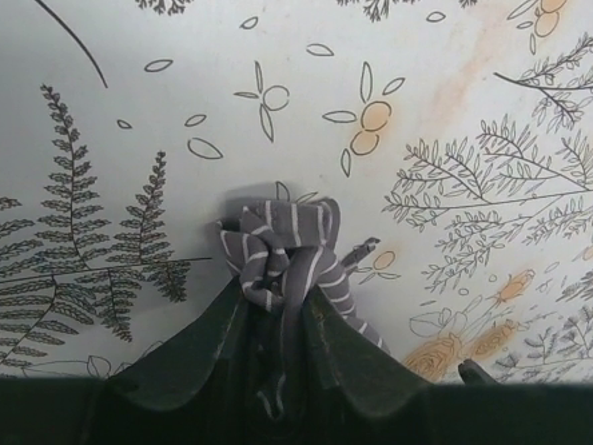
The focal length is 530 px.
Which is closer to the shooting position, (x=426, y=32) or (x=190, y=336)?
(x=190, y=336)

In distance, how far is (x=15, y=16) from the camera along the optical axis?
91mm

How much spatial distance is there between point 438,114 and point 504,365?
19.1 centimetres

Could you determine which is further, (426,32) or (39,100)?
(426,32)

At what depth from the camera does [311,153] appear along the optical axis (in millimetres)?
140

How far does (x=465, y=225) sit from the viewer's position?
0.632 feet

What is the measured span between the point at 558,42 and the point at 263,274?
0.112 meters

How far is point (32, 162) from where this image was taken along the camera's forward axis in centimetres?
10.7

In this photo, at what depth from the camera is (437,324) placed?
22.8 cm

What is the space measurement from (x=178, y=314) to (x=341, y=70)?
8.2 cm

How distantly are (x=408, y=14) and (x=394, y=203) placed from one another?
6.0 centimetres

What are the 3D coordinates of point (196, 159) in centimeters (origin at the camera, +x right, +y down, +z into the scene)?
(-2.4, -1.5, 12.5)

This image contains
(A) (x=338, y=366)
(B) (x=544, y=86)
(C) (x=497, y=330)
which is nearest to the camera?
(A) (x=338, y=366)

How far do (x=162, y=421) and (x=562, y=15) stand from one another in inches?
6.31

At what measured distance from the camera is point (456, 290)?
0.217 meters

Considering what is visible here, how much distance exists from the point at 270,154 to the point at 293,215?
0.059 ft

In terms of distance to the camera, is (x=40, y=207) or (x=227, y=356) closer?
(x=227, y=356)

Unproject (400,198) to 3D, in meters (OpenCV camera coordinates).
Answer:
(0.033, -0.008, 0.167)

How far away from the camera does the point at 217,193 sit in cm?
13.3

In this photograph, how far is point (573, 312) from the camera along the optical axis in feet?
0.952

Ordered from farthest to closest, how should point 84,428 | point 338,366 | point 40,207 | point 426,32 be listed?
1. point 426,32
2. point 40,207
3. point 338,366
4. point 84,428

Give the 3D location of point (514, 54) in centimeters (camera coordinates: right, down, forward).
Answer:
(6.3, -4.9, 15.3)

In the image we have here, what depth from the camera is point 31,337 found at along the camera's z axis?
133mm
